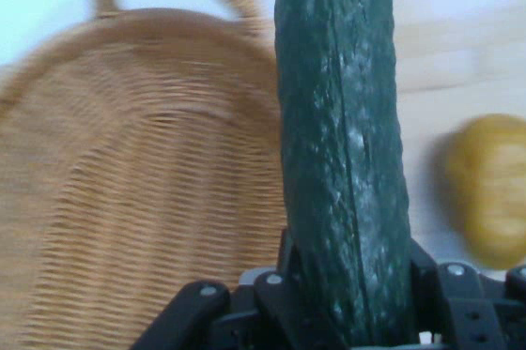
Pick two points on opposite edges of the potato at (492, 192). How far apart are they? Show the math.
True span: about 9.1 cm
Edge pixels: (492, 114), (492, 266)
Apparent span = 266 - 114 = 152 px
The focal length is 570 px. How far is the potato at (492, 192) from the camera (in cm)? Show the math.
Distance = focal length * true span / apparent span = 570 * 9.1 / 152 = 34.1 cm
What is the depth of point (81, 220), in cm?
39.8
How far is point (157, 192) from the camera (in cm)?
39.4
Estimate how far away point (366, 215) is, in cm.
13.9
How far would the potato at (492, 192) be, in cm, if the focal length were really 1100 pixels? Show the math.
Distance = focal length * true span / apparent span = 1100 * 9.1 / 152 = 65.9 cm
